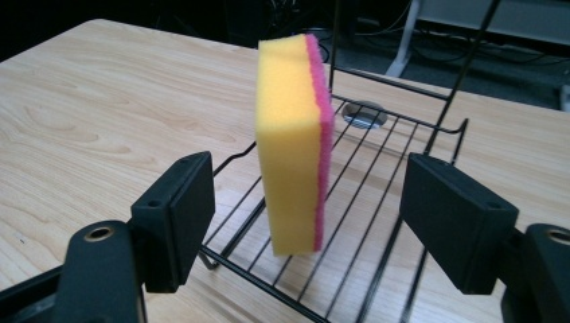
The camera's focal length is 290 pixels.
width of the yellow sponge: 3 cm
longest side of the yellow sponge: 12 cm
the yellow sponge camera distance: 11 cm
